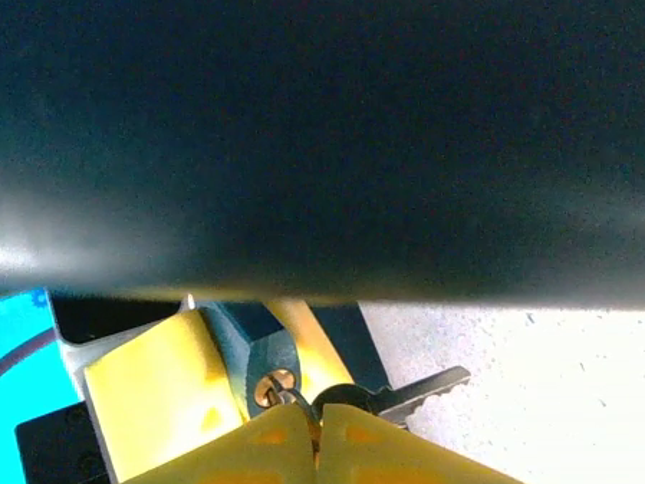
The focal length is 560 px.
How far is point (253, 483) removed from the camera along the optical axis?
2.77 inches

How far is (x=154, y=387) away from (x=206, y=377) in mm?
13

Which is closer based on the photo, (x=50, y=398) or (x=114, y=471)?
(x=114, y=471)

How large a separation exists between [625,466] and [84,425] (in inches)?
6.53

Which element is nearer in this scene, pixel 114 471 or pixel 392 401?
pixel 114 471

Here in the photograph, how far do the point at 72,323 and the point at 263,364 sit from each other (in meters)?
0.106

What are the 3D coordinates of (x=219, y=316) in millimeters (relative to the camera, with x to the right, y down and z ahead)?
(-19, 13, 102)

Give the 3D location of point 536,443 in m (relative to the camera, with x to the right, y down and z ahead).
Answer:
(0.095, 0.089, 0.252)

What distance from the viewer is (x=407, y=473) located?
72 mm

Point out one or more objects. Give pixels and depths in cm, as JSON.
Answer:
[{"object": "small bluish padlock", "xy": [244, 346], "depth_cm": 9.5}, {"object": "brass keyhole", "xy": [275, 385], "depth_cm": 10.2}]

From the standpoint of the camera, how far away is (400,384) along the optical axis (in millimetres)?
647

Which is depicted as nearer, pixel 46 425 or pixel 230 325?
pixel 230 325

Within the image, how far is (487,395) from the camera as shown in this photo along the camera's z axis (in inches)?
11.86

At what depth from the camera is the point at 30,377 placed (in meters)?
0.797

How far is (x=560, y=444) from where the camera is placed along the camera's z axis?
22.4 cm

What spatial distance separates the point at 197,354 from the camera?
0.341 ft

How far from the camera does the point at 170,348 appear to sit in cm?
10.7
